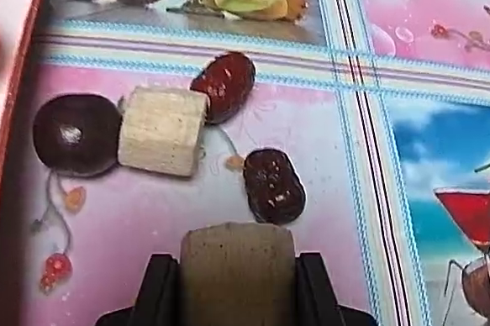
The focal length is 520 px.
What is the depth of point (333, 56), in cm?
22.4
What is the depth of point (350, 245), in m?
0.174
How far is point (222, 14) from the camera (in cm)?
22.6
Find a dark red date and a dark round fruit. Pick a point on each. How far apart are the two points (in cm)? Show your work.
Dark red date: at (229, 80), depth ≈ 18.2 cm
Dark round fruit: at (75, 133), depth ≈ 15.6 cm
Difference in the image plane ≈ 5.1 cm
Depth difference = 18.2 - 15.6 = 2.6 cm
Distance = √(difference in the image plane² + depth difference²) = √(5.1² + 2.6²) = 5.7 cm
